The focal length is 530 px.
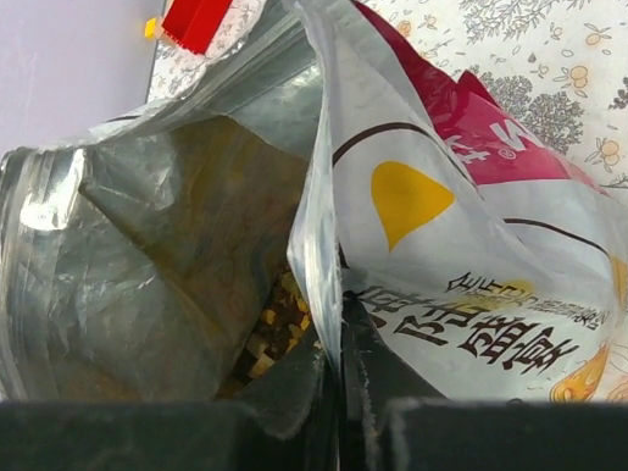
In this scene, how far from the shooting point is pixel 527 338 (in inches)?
7.35

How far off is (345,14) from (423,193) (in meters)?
0.048

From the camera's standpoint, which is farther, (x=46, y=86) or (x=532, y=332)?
(x=46, y=86)

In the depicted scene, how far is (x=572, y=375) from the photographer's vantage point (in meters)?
0.211

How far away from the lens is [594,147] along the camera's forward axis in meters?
0.335

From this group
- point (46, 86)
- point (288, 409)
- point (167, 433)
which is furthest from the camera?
point (46, 86)

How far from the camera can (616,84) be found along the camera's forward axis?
1.094ft

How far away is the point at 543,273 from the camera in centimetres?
17.2

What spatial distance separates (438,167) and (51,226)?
12.5 cm

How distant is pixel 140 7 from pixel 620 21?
696 mm

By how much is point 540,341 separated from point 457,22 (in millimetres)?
317

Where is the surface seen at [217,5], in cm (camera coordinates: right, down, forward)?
(-11.4, -27.3, 63.9)

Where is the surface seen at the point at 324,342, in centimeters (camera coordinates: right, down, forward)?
(0.2, 2.3, 11.1)

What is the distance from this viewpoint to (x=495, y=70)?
0.394 meters

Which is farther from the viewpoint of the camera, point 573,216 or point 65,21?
point 65,21

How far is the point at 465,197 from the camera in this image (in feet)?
0.474

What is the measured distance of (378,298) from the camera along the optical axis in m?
0.153

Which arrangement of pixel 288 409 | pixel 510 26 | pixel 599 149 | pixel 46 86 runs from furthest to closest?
pixel 46 86
pixel 510 26
pixel 599 149
pixel 288 409

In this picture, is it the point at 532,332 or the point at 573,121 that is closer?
the point at 532,332

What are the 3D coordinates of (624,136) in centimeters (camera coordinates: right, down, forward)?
(19.8, -6.3, 32.5)

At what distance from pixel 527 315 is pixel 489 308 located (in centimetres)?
1.9

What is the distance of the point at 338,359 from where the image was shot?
10.6 centimetres
